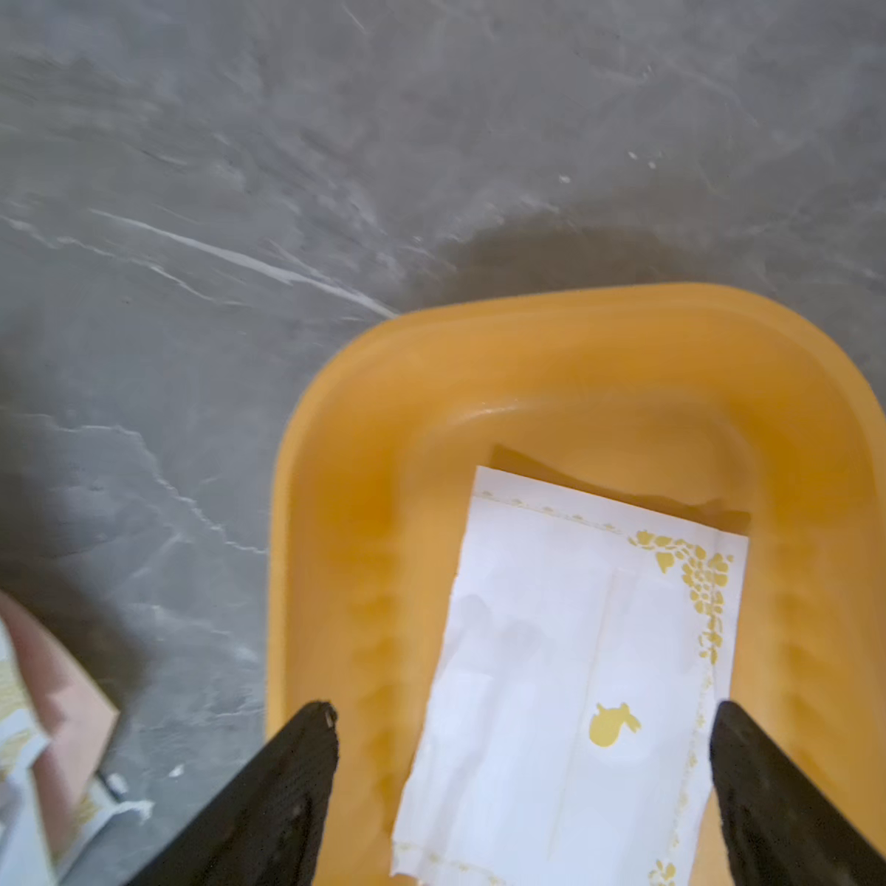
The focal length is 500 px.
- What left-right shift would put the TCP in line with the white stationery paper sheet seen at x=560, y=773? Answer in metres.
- 0.017 metres right
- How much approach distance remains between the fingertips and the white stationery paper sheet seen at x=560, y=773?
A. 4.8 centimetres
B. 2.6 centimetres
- A. 4.8 centimetres
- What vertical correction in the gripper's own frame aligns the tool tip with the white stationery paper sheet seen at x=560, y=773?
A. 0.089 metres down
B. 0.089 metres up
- A. 0.089 metres down
